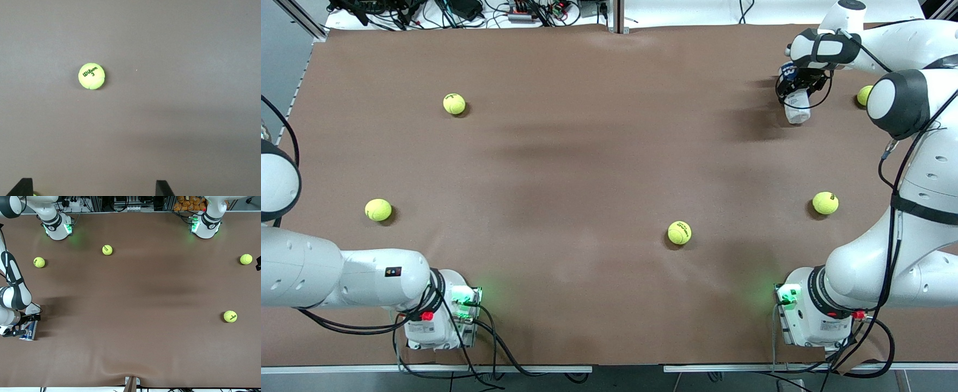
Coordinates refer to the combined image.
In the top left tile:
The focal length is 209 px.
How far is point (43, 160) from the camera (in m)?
0.623
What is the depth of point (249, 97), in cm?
57.8
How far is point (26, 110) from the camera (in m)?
0.603
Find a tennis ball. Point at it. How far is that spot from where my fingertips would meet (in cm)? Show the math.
Where the fingertips would meet: at (94, 191), depth: about 16.4 cm
Tennis ball: at (92, 76), depth: about 52.3 cm
Forward = object depth - fingertip depth = 52.3 - 16.4 = 35.9 cm
Right of the fingertips: about -2.8 cm
Down from the fingertips: about -15.4 cm
Distance = sqrt(forward^2 + right^2 + down^2) = sqrt(35.9^2 + (-2.8)^2 + (-15.4)^2) = 39.2 cm
